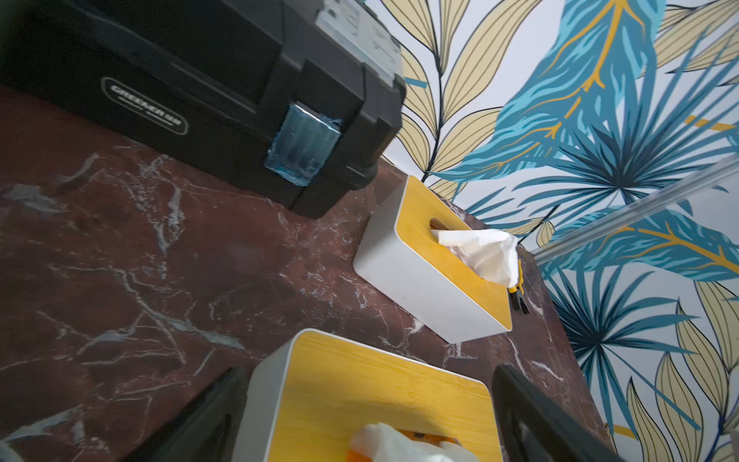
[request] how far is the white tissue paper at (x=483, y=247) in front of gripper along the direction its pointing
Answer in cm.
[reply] 21.3 centimeters.
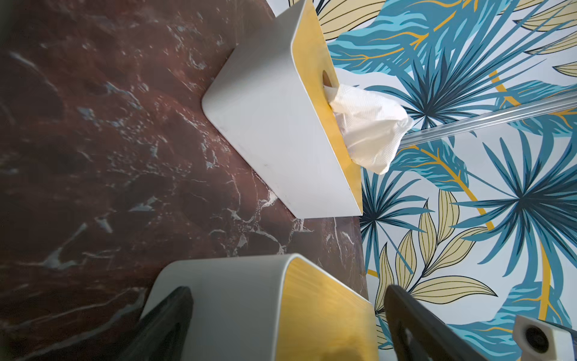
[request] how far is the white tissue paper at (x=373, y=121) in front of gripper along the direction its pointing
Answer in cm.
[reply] 14.4 centimeters.
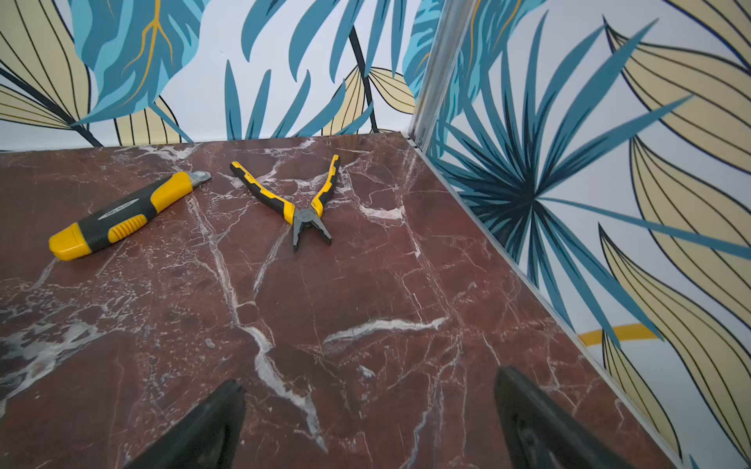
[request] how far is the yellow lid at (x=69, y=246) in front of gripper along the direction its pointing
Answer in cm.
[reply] 13.8 centimeters.
